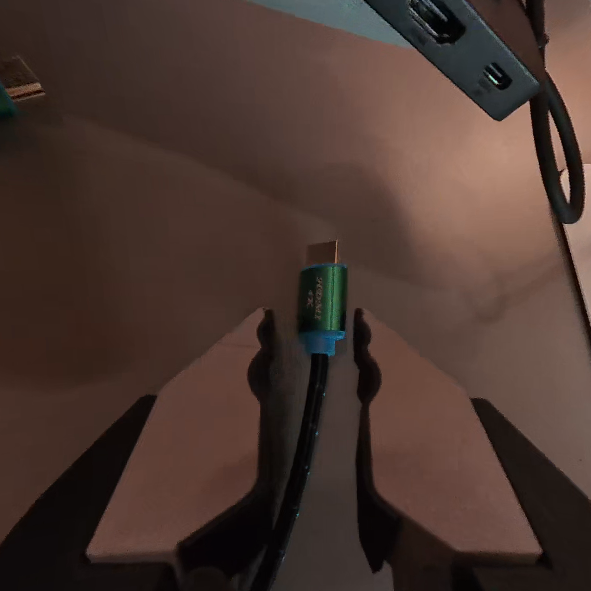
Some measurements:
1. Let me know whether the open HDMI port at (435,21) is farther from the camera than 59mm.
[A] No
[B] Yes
B
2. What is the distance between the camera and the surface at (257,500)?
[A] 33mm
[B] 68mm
B
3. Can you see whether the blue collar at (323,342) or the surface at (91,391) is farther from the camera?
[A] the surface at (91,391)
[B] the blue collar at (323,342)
B
